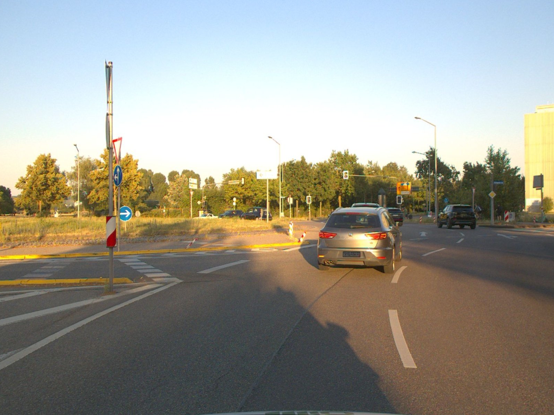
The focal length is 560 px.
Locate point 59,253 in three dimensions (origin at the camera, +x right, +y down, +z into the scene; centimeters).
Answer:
(-581, 117, 1496)

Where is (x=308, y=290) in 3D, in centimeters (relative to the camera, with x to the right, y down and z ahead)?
(56, 141, 995)

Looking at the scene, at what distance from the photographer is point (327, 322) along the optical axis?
724 cm

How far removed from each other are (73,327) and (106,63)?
13.8 feet

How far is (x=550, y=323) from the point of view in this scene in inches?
291

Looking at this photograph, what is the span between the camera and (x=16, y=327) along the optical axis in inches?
263

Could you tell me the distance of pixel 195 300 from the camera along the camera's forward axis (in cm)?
877

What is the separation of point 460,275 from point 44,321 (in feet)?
28.4

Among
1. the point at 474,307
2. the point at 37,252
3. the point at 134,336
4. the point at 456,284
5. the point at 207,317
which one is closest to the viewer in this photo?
the point at 134,336

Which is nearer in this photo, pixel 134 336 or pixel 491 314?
pixel 134 336

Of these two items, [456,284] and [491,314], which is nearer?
[491,314]

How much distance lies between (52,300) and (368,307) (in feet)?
15.6

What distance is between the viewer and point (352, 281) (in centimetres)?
1121

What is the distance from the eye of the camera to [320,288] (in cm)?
1017

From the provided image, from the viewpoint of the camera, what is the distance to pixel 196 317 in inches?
292

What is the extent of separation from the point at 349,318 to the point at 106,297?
12.8ft

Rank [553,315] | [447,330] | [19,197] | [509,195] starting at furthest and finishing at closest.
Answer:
[19,197], [509,195], [553,315], [447,330]

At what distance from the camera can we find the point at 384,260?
11547mm

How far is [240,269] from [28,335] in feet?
21.4

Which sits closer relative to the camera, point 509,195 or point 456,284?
point 456,284

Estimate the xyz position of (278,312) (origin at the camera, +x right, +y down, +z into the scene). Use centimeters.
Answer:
(2, 142, 791)

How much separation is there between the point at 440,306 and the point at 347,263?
3236mm

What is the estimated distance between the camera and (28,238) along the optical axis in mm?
19856
